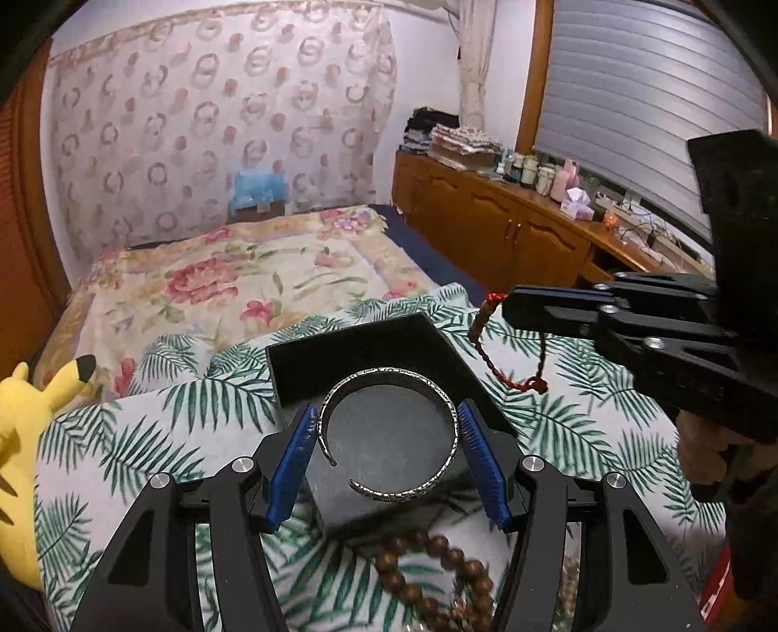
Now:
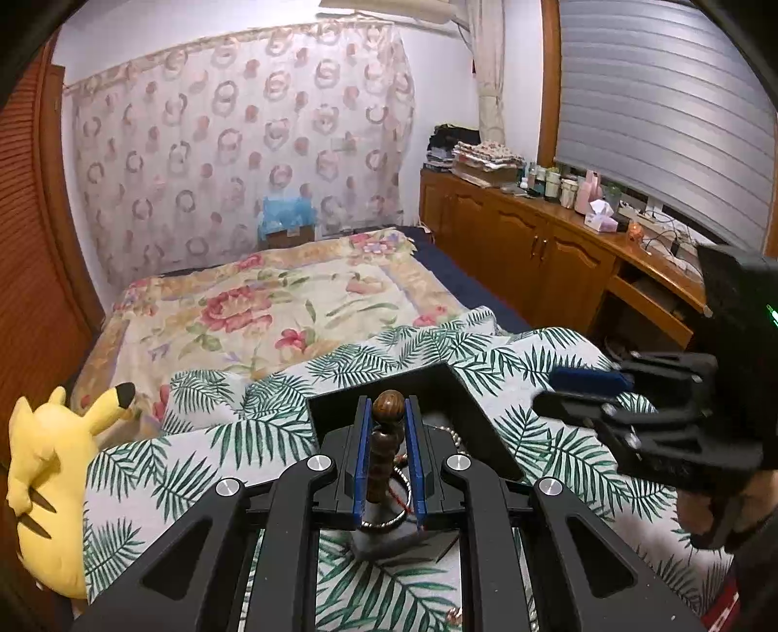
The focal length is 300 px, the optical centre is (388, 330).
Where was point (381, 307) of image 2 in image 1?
[349, 281]
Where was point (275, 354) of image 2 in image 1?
[240, 325]
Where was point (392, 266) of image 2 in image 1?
[362, 242]
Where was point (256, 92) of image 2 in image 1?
[237, 66]
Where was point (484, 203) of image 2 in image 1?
[458, 186]
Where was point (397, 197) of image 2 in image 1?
[370, 176]
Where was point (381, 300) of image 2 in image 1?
[350, 274]
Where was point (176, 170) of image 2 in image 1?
[150, 143]
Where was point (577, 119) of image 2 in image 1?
[560, 110]
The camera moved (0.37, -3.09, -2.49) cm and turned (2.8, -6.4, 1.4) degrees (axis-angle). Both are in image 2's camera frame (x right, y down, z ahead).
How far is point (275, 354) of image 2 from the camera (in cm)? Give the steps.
Same point in image 1: (240, 325)
Lens distortion: too large to triangulate
Depth by eye ≈ 74.8 cm
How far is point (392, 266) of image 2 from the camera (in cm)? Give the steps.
Same point in image 1: (362, 242)
Lens distortion: small
Corrected for the turn = (362, 242) rotated by (-2.8, 6.4, -1.4) degrees = (394, 258)
Disparity in y = 258 − 266 = -8 px, too small to triangulate
Depth by eye ≈ 116.4 cm
